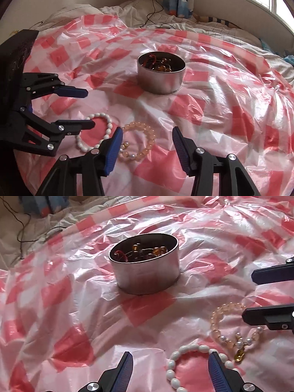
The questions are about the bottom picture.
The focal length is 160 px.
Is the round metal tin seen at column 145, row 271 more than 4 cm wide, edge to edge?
yep

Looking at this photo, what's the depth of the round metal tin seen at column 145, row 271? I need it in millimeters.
Roughly 187 mm.

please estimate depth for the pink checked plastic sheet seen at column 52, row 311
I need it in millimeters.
It's 187 mm away.

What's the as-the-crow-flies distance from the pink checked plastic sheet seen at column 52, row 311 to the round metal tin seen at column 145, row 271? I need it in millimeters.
Approximately 145 mm.

